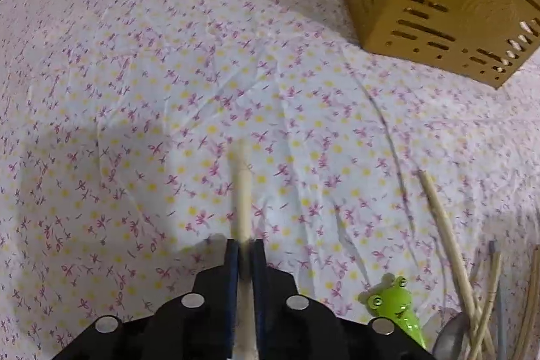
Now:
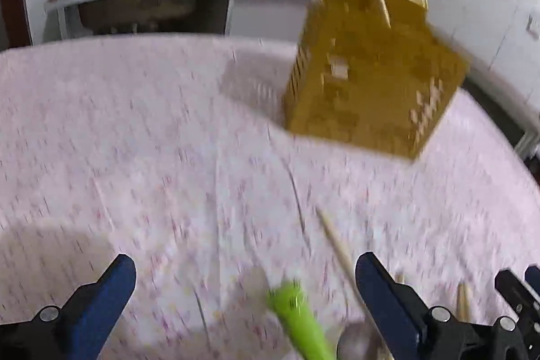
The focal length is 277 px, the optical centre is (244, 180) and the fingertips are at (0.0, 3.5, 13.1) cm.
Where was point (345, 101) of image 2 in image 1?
[438, 19]
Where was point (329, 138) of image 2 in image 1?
[415, 62]
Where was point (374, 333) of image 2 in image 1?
[464, 322]
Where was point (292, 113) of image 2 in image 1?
[370, 28]
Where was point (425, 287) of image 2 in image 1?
[509, 256]
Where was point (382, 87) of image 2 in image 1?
[483, 5]
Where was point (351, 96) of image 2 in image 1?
[446, 13]
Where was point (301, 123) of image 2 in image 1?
[382, 42]
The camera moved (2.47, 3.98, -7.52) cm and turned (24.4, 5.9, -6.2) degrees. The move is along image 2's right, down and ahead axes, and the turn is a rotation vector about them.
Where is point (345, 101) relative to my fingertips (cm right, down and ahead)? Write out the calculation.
In image 1: (438, 19)
Lens distortion: too large to triangulate
Depth by eye ≈ 22.7 cm
Right of the camera ≈ 9.0 cm
Down from the camera ≈ -7.0 cm
Offset = (right, down, depth) - fingertips = (9.0, -7.0, 22.7) - (0.0, 3.5, 13.1) = (9.0, -10.5, 9.6) cm
Between the fingers? no
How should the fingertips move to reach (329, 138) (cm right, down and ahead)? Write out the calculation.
In image 1: (415, 62)
Lens distortion: too large to triangulate
Depth by eye ≈ 25.8 cm
Right of the camera ≈ 8.3 cm
Down from the camera ≈ -4.1 cm
Offset = (right, down, depth) - fingertips = (8.3, -4.1, 25.8) - (0.0, 3.5, 13.1) = (8.3, -7.6, 12.7) cm
Between the fingers? no
